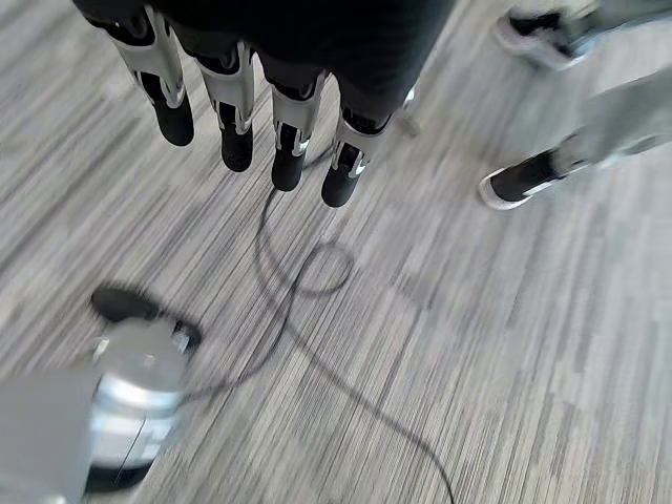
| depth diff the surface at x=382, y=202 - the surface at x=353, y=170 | 24.5 inches |
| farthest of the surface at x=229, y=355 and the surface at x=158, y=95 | the surface at x=229, y=355 |
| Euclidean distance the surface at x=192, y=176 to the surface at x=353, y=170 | 23.9 inches |
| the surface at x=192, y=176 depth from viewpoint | 26.1 inches |
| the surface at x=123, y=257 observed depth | 23.5 inches |
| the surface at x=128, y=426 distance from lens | 10.6 inches |
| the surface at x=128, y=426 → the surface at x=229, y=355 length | 13.5 inches |
